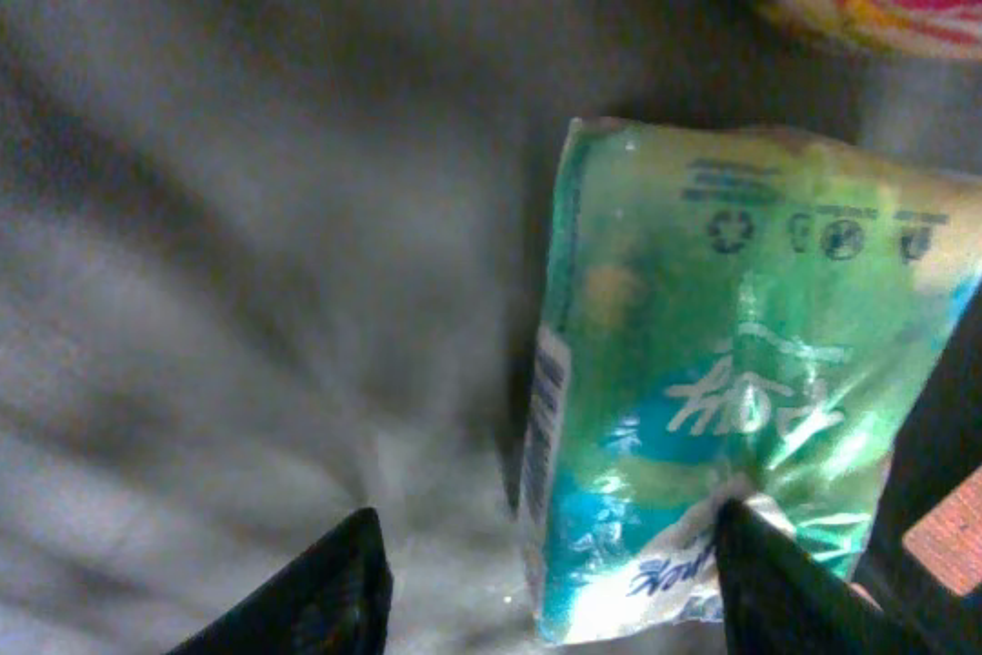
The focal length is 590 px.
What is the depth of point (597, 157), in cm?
6.1
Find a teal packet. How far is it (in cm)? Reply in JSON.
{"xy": [768, 257], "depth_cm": 6.5}
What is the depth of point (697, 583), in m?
0.088
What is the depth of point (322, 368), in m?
0.087
